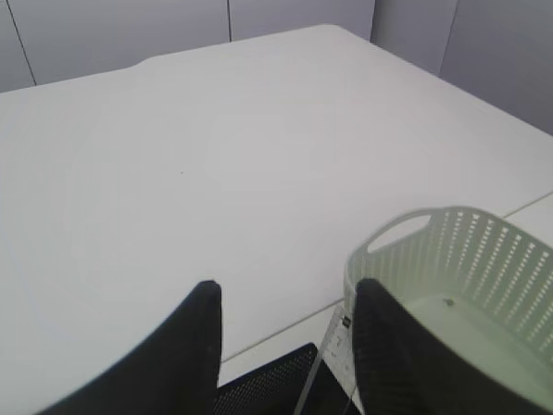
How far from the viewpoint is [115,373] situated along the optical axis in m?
0.08

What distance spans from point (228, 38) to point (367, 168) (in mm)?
575

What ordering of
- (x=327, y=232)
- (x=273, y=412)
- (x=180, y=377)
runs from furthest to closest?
(x=327, y=232) → (x=273, y=412) → (x=180, y=377)

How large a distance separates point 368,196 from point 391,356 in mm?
442

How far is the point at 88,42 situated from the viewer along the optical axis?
0.85m

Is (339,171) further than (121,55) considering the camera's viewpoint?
No

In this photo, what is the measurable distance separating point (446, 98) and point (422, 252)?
39.8cm

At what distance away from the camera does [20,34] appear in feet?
2.58

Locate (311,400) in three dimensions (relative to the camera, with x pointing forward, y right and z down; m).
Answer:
(0.269, 0.020, 0.111)

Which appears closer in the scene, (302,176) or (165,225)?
(165,225)

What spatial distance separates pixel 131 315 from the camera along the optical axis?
0.40 metres

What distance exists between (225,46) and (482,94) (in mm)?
568

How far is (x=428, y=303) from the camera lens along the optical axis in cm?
40.8

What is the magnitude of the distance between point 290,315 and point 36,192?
330mm

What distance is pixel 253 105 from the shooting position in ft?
2.23

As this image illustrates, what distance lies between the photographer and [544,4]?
0.80m

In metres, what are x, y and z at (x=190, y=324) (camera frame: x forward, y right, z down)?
(0.094, -0.018, 0.024)

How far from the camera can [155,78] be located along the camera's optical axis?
2.443 ft

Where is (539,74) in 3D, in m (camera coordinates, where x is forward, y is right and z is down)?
(0.855, 0.496, -0.251)

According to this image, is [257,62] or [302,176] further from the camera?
[257,62]

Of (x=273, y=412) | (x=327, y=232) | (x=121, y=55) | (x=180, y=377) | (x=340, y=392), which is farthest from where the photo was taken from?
(x=121, y=55)

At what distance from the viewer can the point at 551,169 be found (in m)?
0.56
